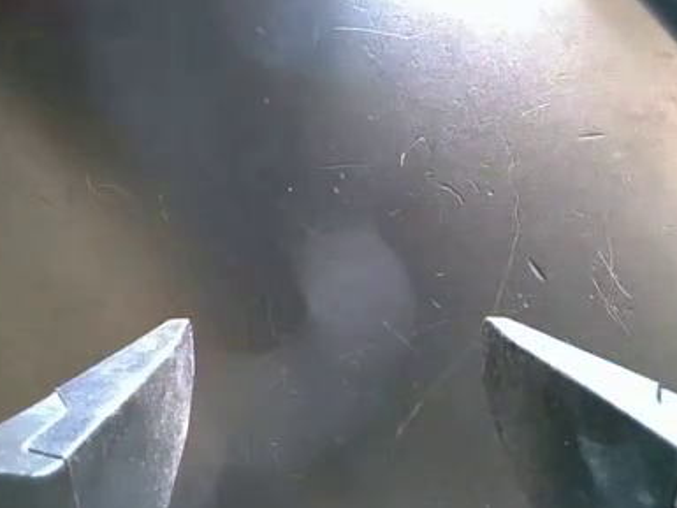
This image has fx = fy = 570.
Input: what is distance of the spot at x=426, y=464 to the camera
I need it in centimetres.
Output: about 21.1 centimetres
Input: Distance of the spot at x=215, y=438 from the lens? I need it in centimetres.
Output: about 20.3 centimetres
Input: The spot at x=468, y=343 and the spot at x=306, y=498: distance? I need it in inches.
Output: about 3.3 inches
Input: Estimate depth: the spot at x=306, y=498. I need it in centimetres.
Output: about 20.1 centimetres
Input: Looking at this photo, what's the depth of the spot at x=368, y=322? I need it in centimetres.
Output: about 22.5 centimetres
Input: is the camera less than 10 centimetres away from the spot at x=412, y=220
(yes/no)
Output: no
